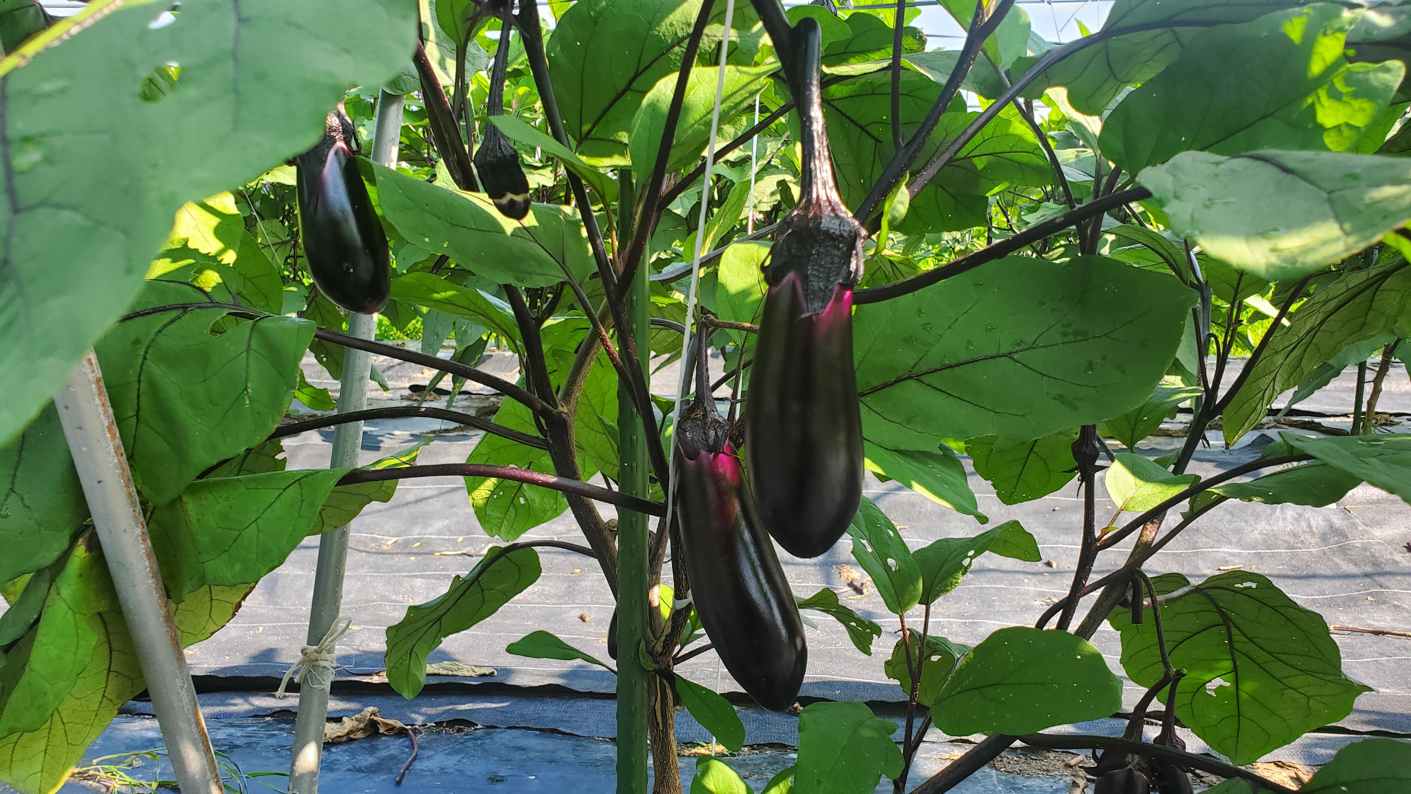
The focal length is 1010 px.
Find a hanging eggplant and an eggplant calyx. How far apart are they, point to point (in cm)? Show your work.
Hanging eggplant: pixel (809, 348), depth ≈ 40.6 cm
Eggplant calyx: pixel (819, 201), depth ≈ 40.9 cm
Difference in the image plane ≈ 6.0 cm
Depth difference = 40.9 - 40.6 = 0.3 cm
Total distance = √(difference in the image plane² + depth difference²) = √(6.0² + 0.3²) = 6.0 cm
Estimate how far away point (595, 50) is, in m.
0.594
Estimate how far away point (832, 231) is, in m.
0.407
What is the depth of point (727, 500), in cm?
51.6
